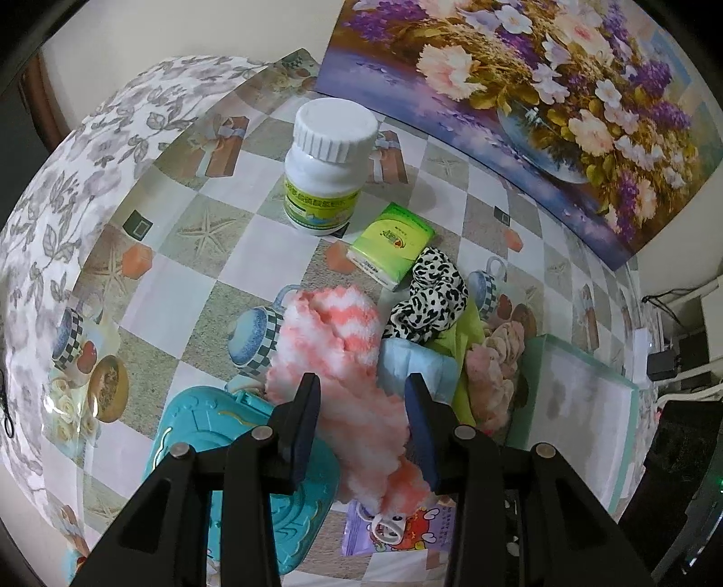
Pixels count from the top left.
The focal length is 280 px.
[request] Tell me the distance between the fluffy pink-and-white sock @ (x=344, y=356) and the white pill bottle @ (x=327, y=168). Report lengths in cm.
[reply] 11.1 centimetres.
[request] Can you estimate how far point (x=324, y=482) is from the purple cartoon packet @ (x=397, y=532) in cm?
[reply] 10.9 centimetres.
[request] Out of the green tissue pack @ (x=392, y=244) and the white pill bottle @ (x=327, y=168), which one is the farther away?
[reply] The green tissue pack.
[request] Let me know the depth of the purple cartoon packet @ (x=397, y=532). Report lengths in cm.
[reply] 14.8 centimetres.
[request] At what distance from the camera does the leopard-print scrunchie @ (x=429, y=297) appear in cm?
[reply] 17.4 centimetres.
